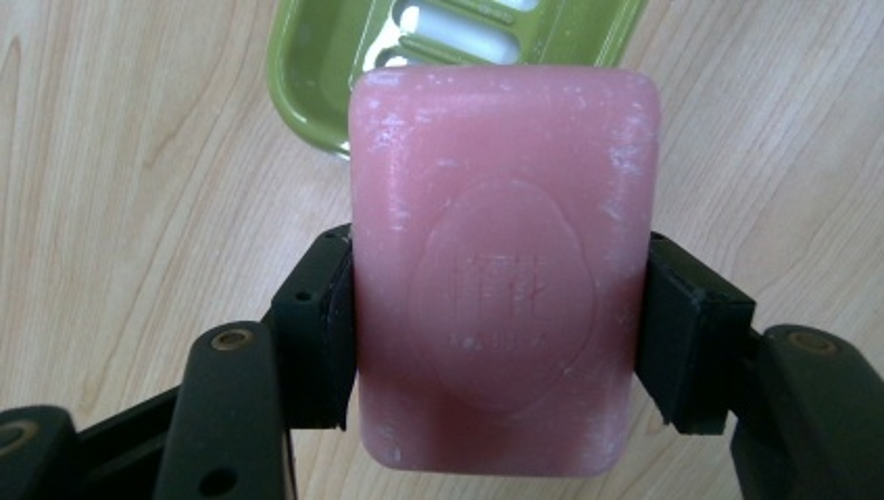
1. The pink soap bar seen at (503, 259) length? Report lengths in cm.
The longest visible dimension of the pink soap bar seen at (503, 259) is 7cm.
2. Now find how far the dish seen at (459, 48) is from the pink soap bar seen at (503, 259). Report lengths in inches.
The 3D distance between the pink soap bar seen at (503, 259) and the dish seen at (459, 48) comes to 4in.
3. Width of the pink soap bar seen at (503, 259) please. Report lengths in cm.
The real width of the pink soap bar seen at (503, 259) is roughly 5cm.
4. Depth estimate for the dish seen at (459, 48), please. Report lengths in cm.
From where the picture was taken, the dish seen at (459, 48) is about 15cm away.
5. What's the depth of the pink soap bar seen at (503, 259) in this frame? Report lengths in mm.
From the viewpoint of this photo, the pink soap bar seen at (503, 259) is 73mm away.
